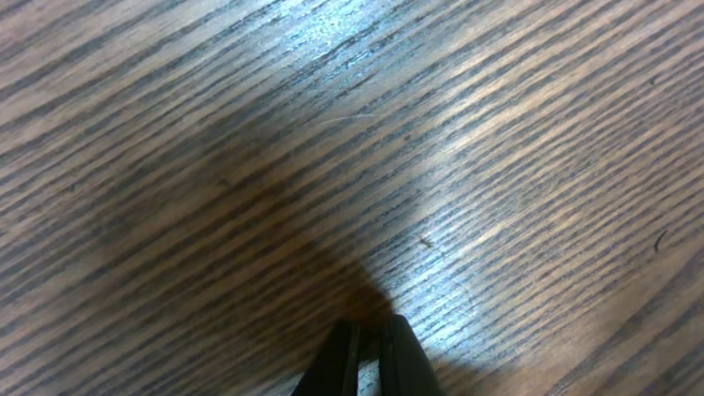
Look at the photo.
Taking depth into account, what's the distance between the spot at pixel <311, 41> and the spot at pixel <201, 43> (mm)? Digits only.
22
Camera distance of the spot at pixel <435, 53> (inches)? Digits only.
3.4
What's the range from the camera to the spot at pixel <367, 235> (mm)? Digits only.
93
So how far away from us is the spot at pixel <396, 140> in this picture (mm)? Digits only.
89
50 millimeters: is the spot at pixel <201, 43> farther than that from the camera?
yes
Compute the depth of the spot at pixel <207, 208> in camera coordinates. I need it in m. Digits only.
0.088
